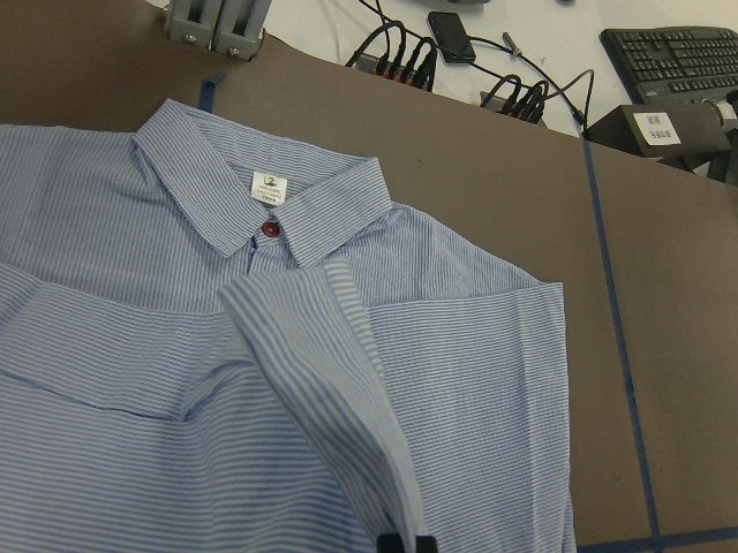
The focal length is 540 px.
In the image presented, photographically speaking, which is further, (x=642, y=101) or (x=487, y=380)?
(x=642, y=101)

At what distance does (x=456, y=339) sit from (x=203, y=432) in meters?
0.204

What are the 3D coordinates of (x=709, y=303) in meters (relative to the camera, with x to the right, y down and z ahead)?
(0.377, 0.027, 0.592)

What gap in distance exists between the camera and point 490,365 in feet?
1.417

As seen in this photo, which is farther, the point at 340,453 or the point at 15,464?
the point at 15,464

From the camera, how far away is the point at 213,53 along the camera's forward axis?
1.356ft

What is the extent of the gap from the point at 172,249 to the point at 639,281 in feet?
1.488

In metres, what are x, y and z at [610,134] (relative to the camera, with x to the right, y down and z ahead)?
(0.328, -0.198, 0.729)

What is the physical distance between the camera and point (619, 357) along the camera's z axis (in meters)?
0.503

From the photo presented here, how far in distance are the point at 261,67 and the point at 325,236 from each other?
0.151 meters

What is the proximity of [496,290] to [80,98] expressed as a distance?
0.347 meters

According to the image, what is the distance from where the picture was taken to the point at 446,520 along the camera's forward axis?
1.209ft

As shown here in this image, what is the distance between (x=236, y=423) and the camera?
299mm

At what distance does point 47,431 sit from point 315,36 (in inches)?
19.44

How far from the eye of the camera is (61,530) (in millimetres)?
271

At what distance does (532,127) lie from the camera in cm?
55.7

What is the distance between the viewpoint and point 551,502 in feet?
1.310

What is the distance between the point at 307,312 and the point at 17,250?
20.7 cm

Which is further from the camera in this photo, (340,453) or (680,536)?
(680,536)

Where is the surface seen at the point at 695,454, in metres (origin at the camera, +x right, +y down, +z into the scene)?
(0.308, 0.165, 0.505)

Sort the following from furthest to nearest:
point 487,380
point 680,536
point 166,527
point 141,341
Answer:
point 680,536 → point 487,380 → point 141,341 → point 166,527

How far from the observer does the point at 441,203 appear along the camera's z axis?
0.468 m

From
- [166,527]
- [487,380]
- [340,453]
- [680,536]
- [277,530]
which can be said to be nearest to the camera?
[340,453]
